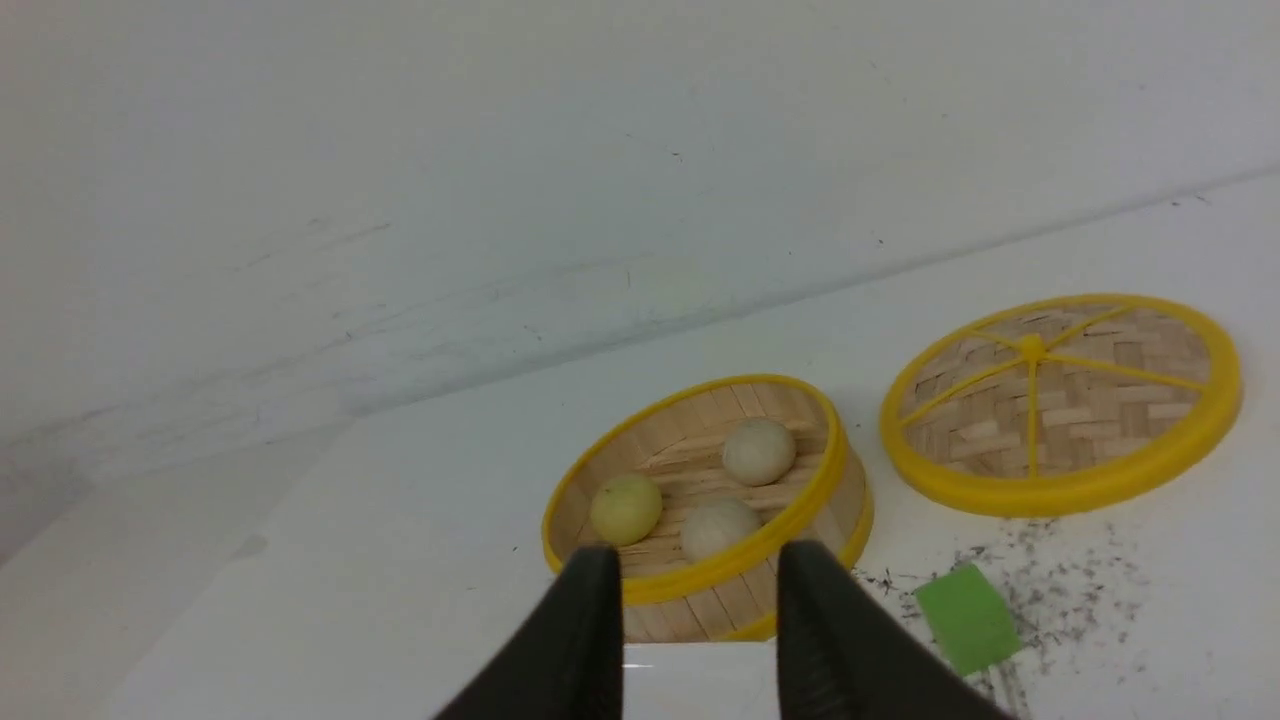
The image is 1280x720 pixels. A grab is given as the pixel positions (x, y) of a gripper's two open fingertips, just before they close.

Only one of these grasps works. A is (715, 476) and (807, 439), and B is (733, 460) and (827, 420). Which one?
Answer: A

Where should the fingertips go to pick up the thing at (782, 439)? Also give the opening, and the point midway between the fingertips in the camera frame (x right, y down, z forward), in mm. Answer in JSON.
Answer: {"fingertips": [[715, 483], [809, 438]], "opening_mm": 73, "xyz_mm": [72, 59, 638]}

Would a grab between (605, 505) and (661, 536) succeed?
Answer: Yes

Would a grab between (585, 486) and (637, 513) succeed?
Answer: No

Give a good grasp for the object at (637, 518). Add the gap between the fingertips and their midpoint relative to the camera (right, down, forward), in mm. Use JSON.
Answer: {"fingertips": [[589, 546], [677, 491]], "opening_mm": 74, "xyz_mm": [-19, 102, 647]}

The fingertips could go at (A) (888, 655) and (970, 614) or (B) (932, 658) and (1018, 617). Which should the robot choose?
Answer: B

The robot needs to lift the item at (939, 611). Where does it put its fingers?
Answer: [[920, 655], [1022, 609]]

